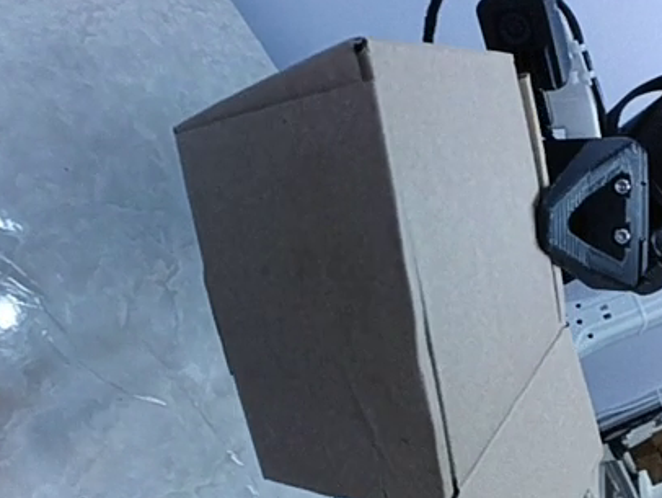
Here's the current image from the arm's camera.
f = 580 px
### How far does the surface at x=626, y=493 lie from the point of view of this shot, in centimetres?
112.6 centimetres

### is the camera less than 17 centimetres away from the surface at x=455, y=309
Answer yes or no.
yes

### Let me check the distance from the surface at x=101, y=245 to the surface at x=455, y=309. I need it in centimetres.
30.3 centimetres

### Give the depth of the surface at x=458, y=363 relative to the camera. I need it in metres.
0.127 metres

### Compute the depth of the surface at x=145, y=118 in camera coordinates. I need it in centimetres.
47.0 centimetres

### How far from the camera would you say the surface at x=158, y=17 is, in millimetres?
561 millimetres

